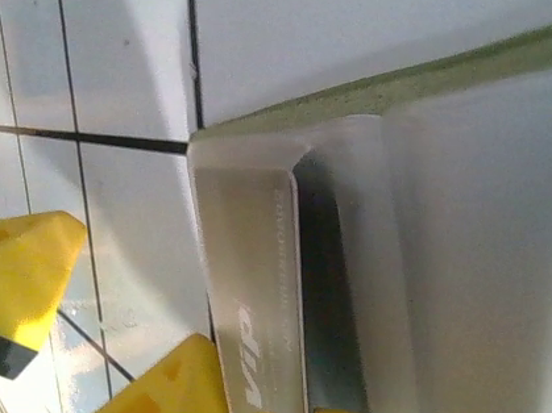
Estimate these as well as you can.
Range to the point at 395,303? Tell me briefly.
I'd say 85 mm.
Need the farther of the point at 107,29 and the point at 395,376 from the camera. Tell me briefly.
The point at 107,29 is the more distant one.
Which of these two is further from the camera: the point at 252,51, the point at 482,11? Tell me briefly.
The point at 252,51 is the farther one.
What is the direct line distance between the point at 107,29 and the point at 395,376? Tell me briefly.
Somewhere around 148 mm.
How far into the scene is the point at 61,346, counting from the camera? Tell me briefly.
That's 303 mm.
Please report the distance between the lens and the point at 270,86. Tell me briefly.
115 mm.
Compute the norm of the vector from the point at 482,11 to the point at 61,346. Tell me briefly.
About 297 mm apart.
